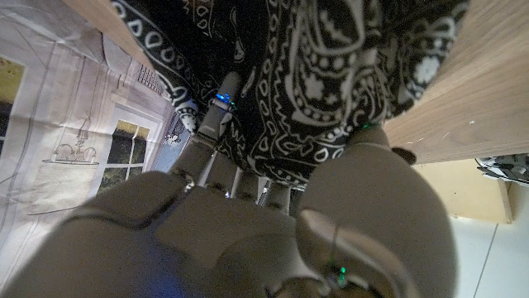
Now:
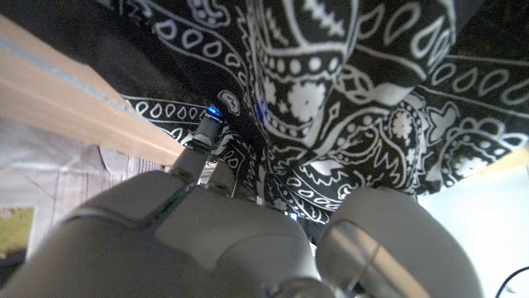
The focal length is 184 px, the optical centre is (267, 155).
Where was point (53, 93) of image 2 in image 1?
out of view
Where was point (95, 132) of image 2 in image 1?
[101, 15]
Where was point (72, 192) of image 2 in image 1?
[65, 69]
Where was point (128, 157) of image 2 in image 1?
[131, 59]
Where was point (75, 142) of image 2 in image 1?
[78, 18]
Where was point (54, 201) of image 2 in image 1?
[46, 71]
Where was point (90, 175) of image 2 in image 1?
[88, 58]
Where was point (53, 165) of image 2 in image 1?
[50, 31]
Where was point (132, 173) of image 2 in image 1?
[132, 77]
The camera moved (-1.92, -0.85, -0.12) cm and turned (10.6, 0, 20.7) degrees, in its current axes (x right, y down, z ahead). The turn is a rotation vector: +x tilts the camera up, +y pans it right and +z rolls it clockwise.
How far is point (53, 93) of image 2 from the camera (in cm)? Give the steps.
Same point in image 1: out of view, so can't triangulate
Depth by eye ~ 22.8 cm
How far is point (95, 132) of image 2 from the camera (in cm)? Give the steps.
Same point in image 1: (101, 15)
Lens distortion: small, but non-square pixels can throw off triangulation
Depth by eye ~ 36.4 cm
